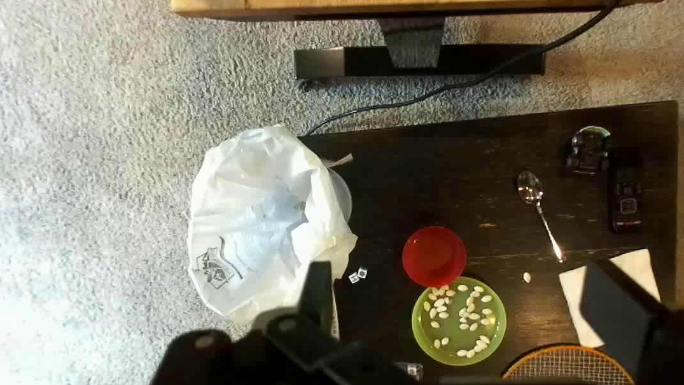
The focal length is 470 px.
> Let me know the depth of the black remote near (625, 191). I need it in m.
About 0.854 m
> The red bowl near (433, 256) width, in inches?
About 4.9 in
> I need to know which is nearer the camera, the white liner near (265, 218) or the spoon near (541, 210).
The white liner
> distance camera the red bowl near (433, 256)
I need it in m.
About 0.924 m
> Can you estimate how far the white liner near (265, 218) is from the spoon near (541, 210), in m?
About 0.524 m
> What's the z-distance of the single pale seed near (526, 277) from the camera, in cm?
About 91.5 cm
